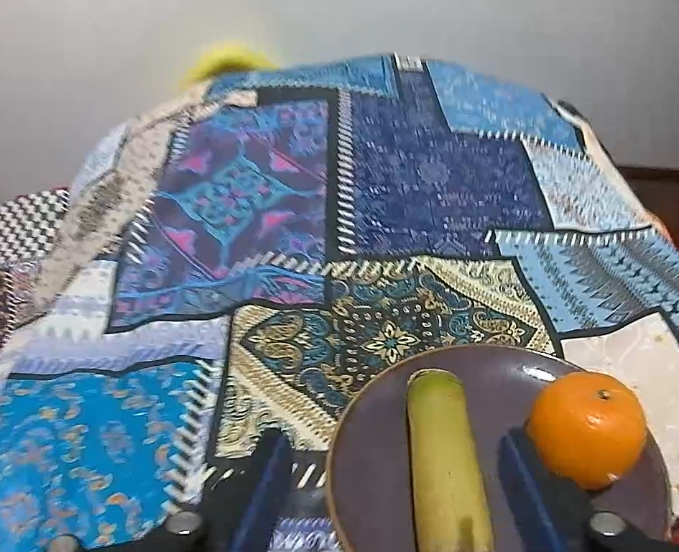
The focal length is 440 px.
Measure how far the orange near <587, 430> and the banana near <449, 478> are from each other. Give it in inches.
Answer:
3.0
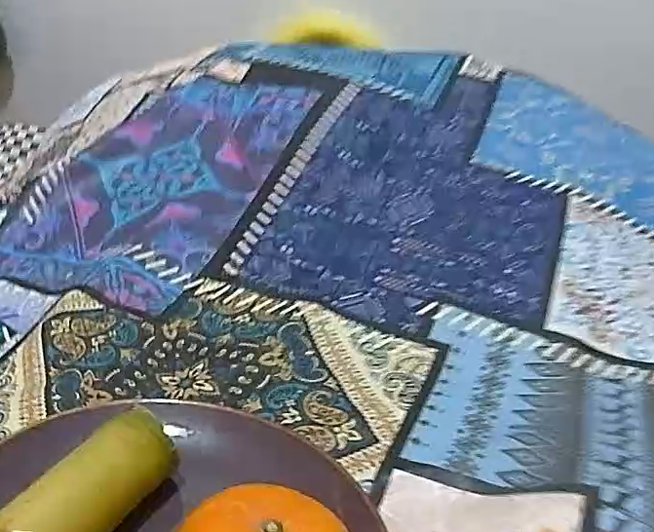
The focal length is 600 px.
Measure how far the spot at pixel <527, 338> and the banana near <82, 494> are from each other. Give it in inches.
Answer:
10.6
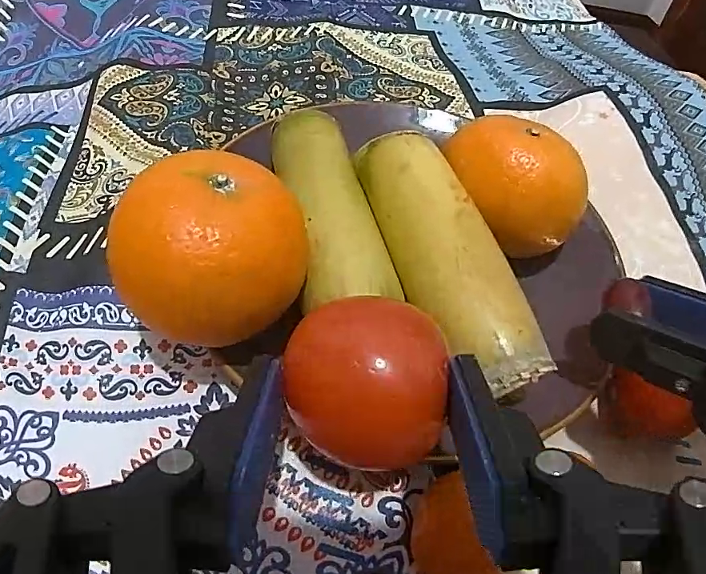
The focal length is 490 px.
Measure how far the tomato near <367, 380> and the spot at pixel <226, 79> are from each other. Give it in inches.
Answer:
9.5
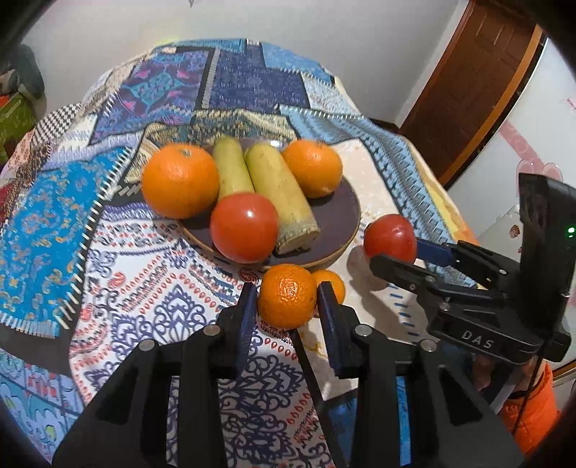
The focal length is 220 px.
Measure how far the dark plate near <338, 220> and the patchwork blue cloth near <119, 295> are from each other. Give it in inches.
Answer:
8.3
